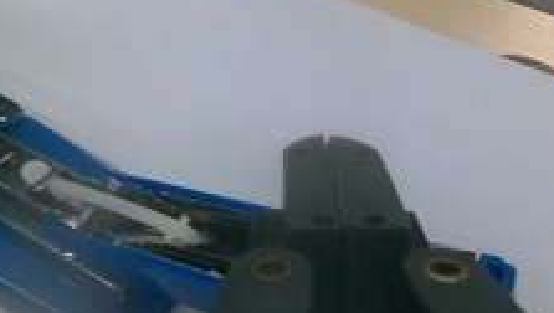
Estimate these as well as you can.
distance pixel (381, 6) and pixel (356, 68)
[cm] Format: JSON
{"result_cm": 10.2}

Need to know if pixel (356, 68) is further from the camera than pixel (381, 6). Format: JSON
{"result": false}

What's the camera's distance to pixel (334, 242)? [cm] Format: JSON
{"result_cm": 7.0}

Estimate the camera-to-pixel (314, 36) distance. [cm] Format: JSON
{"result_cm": 26.4}

